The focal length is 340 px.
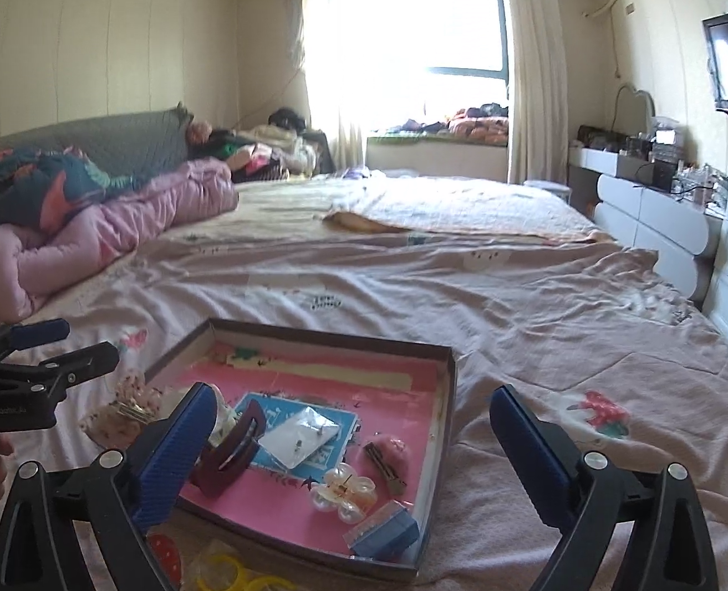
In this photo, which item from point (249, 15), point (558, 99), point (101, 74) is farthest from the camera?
point (249, 15)

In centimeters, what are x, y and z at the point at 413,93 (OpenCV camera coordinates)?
(48.5, -189.8, 278.9)

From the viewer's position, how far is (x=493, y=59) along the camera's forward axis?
8.180 ft

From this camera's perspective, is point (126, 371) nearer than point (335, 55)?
Yes

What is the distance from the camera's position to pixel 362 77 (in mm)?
2482

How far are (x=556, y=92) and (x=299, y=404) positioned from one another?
9.510ft

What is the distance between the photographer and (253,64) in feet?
8.28

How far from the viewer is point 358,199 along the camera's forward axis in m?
1.20

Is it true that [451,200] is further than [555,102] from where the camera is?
No

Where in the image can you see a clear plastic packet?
(304, 437)

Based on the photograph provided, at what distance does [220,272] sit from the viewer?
0.62m

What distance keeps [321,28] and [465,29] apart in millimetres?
1366

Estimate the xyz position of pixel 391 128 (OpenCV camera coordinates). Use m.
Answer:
(0.251, -1.481, 2.772)

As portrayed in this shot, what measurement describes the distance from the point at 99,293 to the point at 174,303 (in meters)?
0.23

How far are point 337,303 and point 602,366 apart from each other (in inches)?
14.55

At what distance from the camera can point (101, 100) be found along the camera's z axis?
1.34 metres

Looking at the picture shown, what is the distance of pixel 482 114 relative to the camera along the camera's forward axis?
8.243 ft

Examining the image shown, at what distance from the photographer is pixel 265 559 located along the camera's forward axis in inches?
6.75
